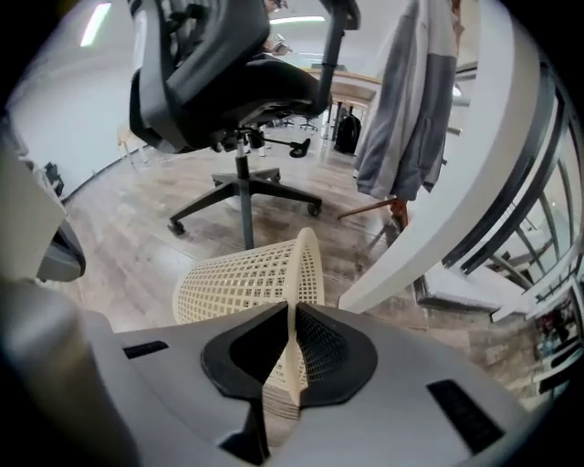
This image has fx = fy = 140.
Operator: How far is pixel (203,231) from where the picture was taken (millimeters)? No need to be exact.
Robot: 530 millimetres or so.
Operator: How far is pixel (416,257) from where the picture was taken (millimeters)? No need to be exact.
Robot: 141 millimetres or so.
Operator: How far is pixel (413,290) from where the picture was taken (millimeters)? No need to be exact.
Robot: 421 millimetres or so.
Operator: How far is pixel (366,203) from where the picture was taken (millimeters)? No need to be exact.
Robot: 821 millimetres or so.
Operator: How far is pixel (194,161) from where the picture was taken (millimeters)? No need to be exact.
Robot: 1123 millimetres or so.
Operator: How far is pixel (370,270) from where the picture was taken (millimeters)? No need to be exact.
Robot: 252 millimetres or so.
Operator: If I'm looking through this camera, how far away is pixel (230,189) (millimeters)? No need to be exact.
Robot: That's 511 millimetres.
